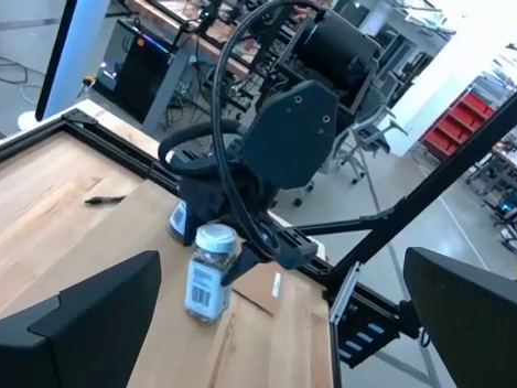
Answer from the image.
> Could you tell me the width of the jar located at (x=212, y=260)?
Probably around 42 millimeters.
